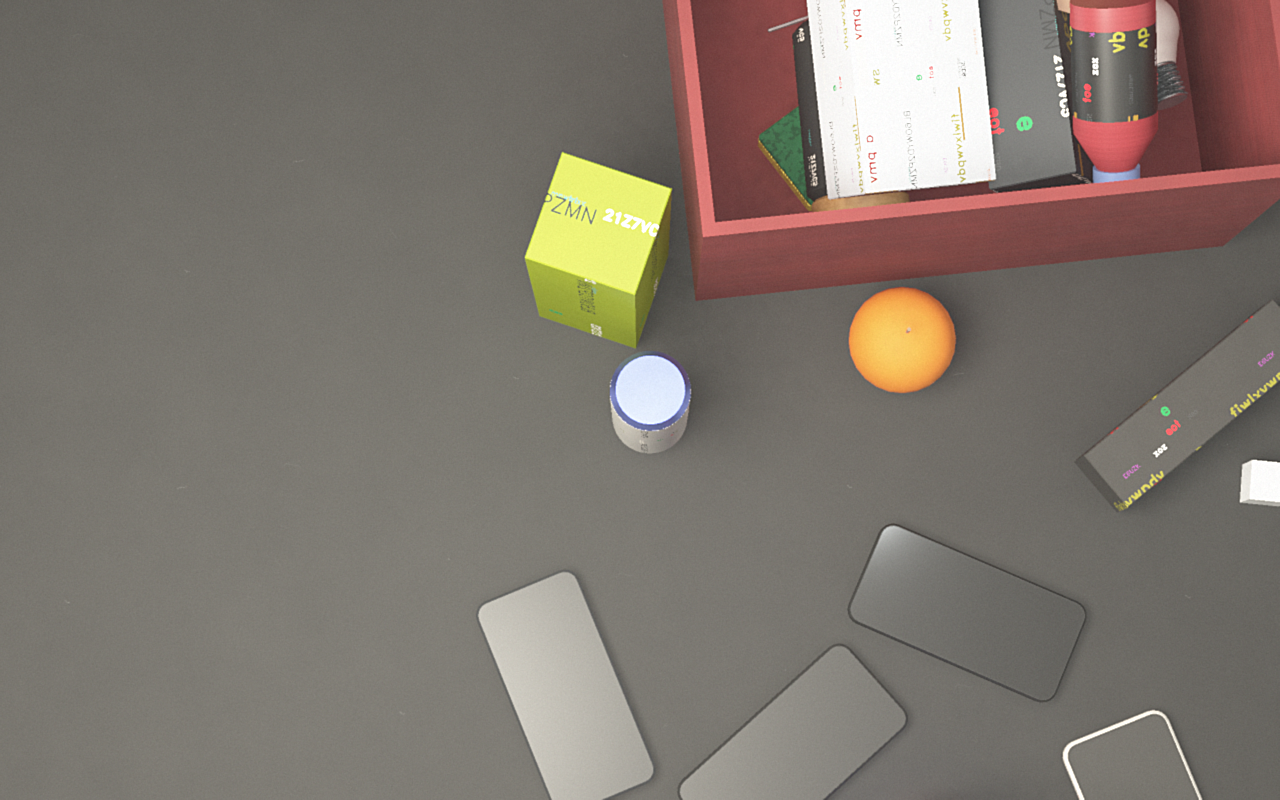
1. From where this photo was taken, how far away is the can at pixel 650,401?
1.54m
2. Not the pixel distance, the real one: how far is the phone at pixel 565,690 from the bottle at pixel 1114,83?
0.55m
3. Checking: how far is the bottle at pixel 1114,83 from my camera right now?
1.49m
4. How distant is the spot at pixel 978,233 from the can at pixel 650,401?
0.24m
5. Work out how far the spot at pixel 388,594 is from the camera's viewpoint.
1.65m
6. distance camera the phone at pixel 565,690
1.63m
